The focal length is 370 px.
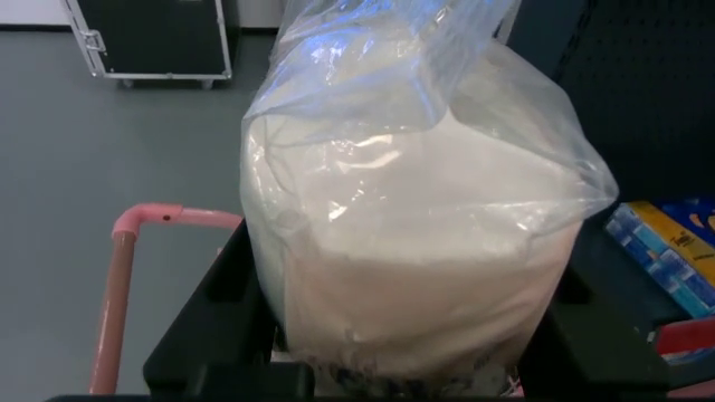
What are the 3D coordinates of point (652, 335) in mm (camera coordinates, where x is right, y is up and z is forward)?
(343, -150, 417)

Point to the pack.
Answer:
[413, 223]

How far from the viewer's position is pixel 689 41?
48.1cm

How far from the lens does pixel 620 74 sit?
0.50m

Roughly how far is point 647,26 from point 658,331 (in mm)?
383

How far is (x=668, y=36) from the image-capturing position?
477mm

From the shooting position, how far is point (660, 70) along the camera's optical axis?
50.0 cm

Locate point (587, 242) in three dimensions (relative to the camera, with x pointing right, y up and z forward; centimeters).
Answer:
(32.1, -5.1, 50.4)

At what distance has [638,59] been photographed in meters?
0.49

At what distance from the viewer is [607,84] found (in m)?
0.51

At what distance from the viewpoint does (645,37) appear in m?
0.47

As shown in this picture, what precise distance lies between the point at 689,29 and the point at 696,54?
1.53 inches

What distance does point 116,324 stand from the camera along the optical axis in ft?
1.37
